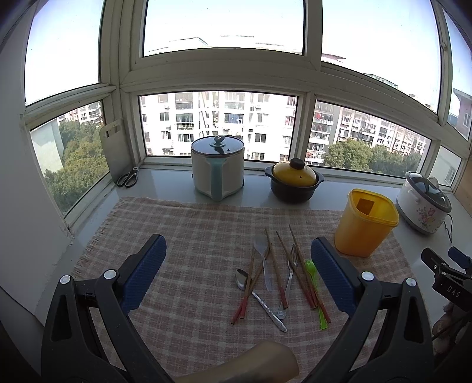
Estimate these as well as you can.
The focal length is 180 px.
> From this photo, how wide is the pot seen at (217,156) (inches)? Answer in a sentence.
The pot seen at (217,156) has a width of 6.2 in.
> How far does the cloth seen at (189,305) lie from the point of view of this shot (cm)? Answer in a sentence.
In this image, the depth of the cloth seen at (189,305) is roughly 28.6 cm.
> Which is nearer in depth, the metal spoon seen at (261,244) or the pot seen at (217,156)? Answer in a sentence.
Of the metal spoon seen at (261,244) and the pot seen at (217,156), the shallower in depth is the metal spoon.
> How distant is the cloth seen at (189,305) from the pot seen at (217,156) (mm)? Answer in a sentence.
The estimated distance from the cloth seen at (189,305) to the pot seen at (217,156) is 372 mm.
